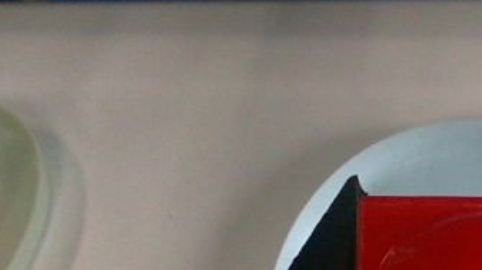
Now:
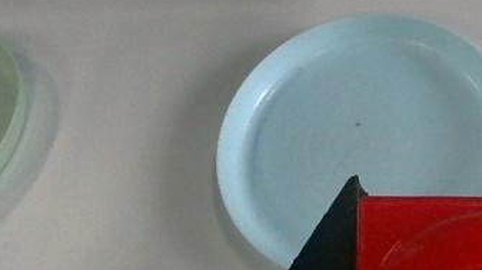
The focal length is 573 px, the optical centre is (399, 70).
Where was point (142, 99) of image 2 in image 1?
[180, 205]
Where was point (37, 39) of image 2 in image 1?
[65, 112]
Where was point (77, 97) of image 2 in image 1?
[105, 197]
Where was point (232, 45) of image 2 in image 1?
[291, 136]
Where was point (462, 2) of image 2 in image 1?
out of view
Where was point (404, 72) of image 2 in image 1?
out of view
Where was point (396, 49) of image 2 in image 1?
out of view
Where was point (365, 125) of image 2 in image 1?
out of view
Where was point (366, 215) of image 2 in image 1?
on the gripper
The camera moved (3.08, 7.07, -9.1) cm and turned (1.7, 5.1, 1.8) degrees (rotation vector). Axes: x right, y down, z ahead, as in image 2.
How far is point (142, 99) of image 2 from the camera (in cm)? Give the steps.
Match in image 1: (180, 205)
Lens distortion: small
Corrected for the turn = (180, 205) rotated by (-1.7, -5.1, -1.8) degrees = (122, 237)
Shift in y = 237 - 99 = 138 px
Pixels from centre = 237 - 70 = 167 px
Depth = (focal length · move down - pixels from centre · move ahead) / shift = (573 · 7.07 - 167 · (-9.1)) / 138 = (4051.11 - (-1519.7)) / 138 = 5570.81 / 138 = 40.4 cm
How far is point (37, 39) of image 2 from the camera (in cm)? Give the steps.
Match in image 1: (65, 112)
Lens distortion: small
Corrected for the turn = (65, 112) rotated by (-1.7, -5.1, -1.8) degrees = (-7, 144)
Shift in y = 144 - 39 = 105 px
Pixels from centre = 144 - 70 = 74 px
Depth = (focal length · move down - pixels from centre · move ahead) / shift = (573 · 7.07 - 74 · (-9.1)) / 105 = (4051.11 - (-673.4)) / 105 = 4724.51 / 105 = 45.0 cm
